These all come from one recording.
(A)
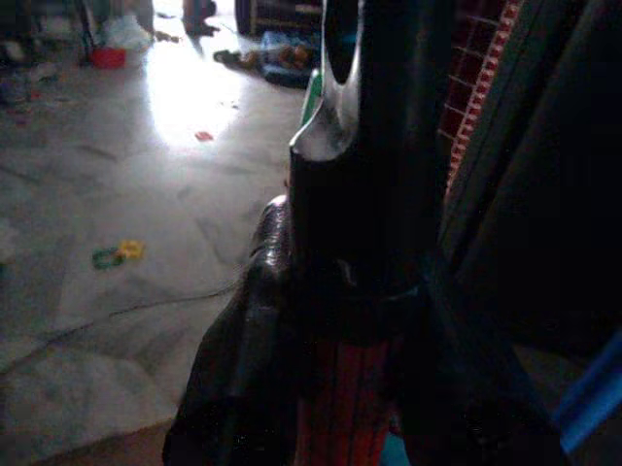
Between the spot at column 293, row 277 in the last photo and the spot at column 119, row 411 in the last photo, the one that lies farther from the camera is the spot at column 119, row 411 in the last photo.
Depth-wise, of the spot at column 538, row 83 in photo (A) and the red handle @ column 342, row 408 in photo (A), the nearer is the red handle @ column 342, row 408 in photo (A).
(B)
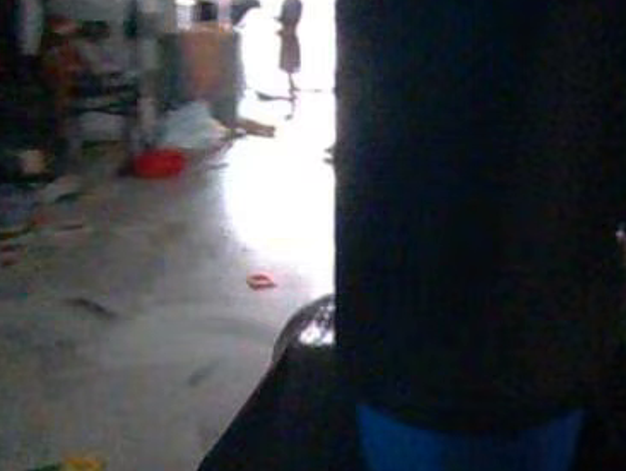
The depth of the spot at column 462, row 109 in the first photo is 30 inches.
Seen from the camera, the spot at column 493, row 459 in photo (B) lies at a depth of 2 inches.
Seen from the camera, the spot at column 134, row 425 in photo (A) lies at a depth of 31 inches.
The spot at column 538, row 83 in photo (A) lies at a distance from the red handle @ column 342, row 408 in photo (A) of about 33 inches.
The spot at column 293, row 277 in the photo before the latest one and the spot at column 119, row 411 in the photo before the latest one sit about 36 inches from each other.
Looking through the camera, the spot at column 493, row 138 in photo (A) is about 31 inches away.
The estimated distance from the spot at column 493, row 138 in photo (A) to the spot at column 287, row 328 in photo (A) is 33 inches.
